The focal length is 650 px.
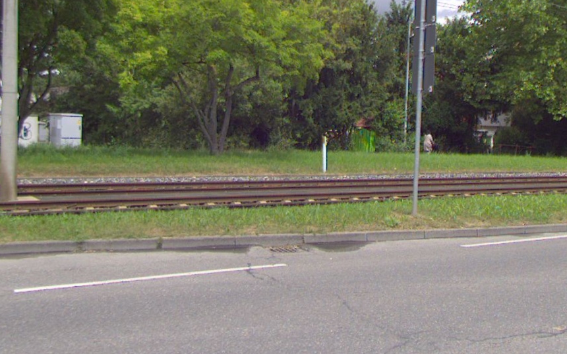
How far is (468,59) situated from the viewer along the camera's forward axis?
39016 millimetres

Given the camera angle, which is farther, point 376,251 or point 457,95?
point 457,95

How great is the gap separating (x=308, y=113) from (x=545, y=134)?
20951 mm

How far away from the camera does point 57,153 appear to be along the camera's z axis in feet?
63.3

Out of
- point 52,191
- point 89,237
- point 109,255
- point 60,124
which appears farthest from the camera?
point 60,124

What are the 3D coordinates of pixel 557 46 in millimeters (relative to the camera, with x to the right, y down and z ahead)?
(14707, -6718, 34263)

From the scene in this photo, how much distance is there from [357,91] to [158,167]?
1928 cm

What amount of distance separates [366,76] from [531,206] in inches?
998

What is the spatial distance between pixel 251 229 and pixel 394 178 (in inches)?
454

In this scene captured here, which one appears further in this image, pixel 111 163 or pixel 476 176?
pixel 476 176

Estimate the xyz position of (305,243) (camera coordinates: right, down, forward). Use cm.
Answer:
(30, 86, 877)

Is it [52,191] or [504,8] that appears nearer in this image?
[52,191]

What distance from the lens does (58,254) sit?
766cm

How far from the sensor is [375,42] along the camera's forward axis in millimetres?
36096

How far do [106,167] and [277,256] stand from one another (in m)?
11.5

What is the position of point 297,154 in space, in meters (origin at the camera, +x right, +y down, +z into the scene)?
(0.52, -0.82, 24.66)

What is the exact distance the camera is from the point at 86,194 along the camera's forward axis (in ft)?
43.0

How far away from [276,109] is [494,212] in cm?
2413

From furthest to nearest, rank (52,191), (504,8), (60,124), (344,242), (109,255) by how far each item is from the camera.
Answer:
(504,8) → (60,124) → (52,191) → (344,242) → (109,255)

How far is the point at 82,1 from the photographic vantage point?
20.7 meters

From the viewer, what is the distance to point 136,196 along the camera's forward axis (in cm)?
1369

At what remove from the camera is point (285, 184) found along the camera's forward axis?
17.1 metres

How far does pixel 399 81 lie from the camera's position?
39.6 m
